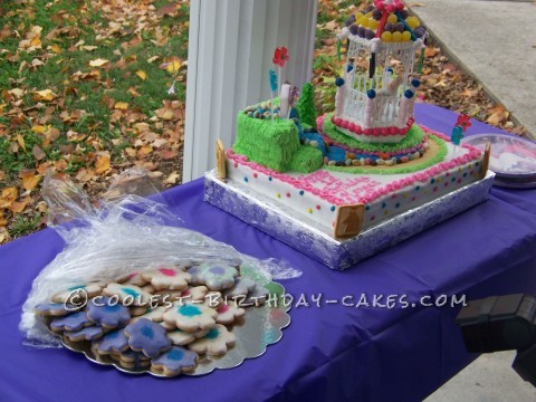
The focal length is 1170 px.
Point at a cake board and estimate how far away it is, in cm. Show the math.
Position in the image: (323, 239)
Opposite edges: (204, 199), (486, 199)
Apparent size = 486 - 204 = 282 px
Real size: about 45.1 cm
Distance = focal length * real size / apparent size = 1170 * 45.1 / 282 = 187.1 cm
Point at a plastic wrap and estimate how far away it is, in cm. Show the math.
Position in the image: (121, 243)
Opposite edges: (40, 273), (297, 270)
Apparent size = sqrt((297 - 40)^2 + (273 - 270)^2) = 257 px
Real size: about 38.7 cm
Distance = focal length * real size / apparent size = 1170 * 38.7 / 257 = 176.2 cm
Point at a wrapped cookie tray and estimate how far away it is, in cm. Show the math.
Position in the image: (150, 287)
Opposite edges: (56, 258), (284, 327)
Apparent size = sqrt((284 - 56)^2 + (327 - 258)^2) = 238 px
Real size: about 33.5 cm
Distance = focal length * real size / apparent size = 1170 * 33.5 / 238 = 164.7 cm
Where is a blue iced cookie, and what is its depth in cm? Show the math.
Position in the image: (213, 275)
Opposite edges: (188, 271), (236, 276)
Apparent size = sqrt((236 - 188)^2 + (276 - 271)^2) = 48 px
Real size: about 7.0 cm
Distance = focal length * real size / apparent size = 1170 * 7.0 / 48 = 170.6 cm
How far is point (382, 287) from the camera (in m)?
1.761
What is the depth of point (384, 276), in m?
1.793
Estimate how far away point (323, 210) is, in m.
1.813
